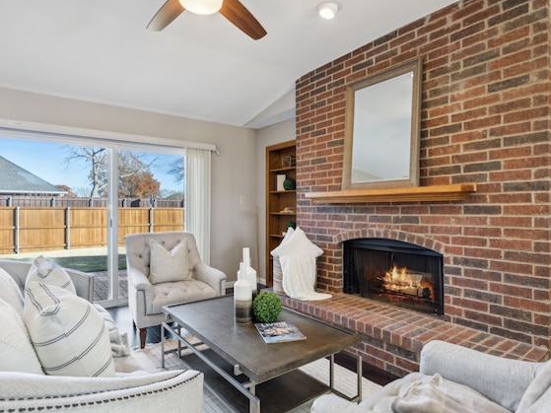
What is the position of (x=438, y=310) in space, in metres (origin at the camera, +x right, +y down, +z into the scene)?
(1.22, 0.79, 2.57)

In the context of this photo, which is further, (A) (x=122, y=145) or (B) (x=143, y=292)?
(A) (x=122, y=145)

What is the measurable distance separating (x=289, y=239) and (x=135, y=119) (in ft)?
7.71

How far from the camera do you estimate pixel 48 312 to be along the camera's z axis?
103 centimetres

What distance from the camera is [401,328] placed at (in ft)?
7.50

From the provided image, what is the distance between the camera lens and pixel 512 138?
211 cm

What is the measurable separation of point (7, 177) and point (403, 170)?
12.2 ft

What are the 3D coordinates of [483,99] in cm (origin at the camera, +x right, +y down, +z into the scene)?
(136, -70, 224)

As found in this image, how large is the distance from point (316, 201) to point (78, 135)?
2606 mm

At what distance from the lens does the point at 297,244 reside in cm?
316

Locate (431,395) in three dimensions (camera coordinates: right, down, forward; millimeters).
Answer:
(527, 642, 1154)

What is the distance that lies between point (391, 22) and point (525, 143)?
1351mm

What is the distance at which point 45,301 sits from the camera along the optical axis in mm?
1118

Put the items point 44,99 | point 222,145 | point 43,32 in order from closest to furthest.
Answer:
point 43,32 → point 44,99 → point 222,145

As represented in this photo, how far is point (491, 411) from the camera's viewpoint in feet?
3.87

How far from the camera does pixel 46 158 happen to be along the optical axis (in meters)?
3.52

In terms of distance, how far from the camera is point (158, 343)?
2.77 m

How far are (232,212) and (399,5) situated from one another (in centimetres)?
321

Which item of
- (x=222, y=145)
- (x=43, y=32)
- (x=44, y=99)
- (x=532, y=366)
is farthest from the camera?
(x=222, y=145)

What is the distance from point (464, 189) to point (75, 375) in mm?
2267

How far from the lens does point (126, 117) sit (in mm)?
3897

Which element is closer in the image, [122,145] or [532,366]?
[532,366]

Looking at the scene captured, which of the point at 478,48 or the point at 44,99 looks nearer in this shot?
the point at 478,48
